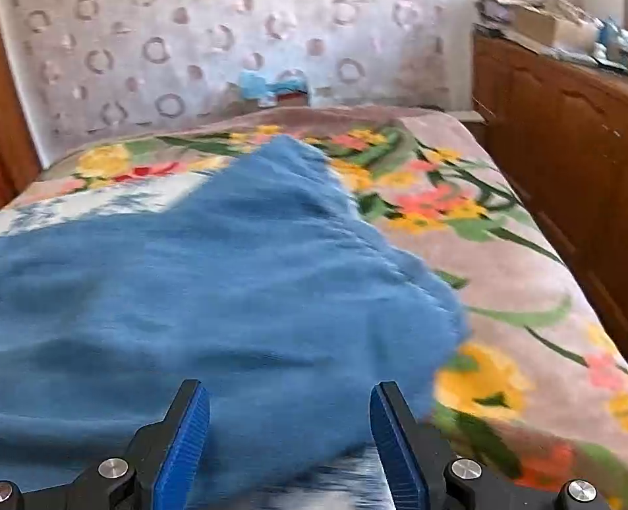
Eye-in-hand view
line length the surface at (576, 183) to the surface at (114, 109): 2.25 m
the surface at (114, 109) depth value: 2.13 m
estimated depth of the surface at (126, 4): 1.81 m
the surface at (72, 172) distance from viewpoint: 1.29 m
